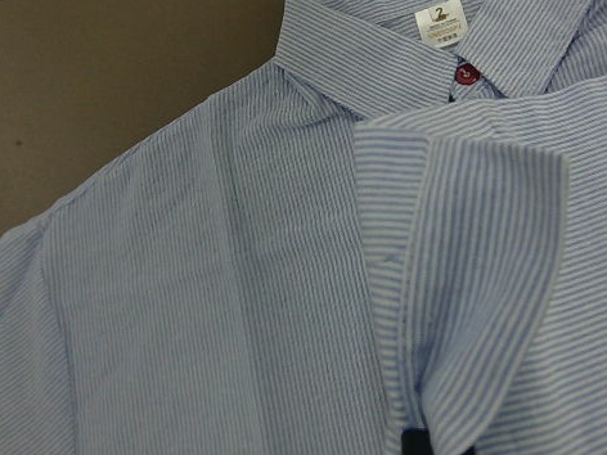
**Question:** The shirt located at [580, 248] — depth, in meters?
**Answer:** About 0.273 meters.

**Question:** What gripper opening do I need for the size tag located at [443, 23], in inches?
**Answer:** That'd be about 1.0 inches.

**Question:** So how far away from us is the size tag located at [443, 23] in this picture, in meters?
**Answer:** About 0.321 meters.

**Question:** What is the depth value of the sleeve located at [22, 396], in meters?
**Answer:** Its depth is about 0.325 meters.

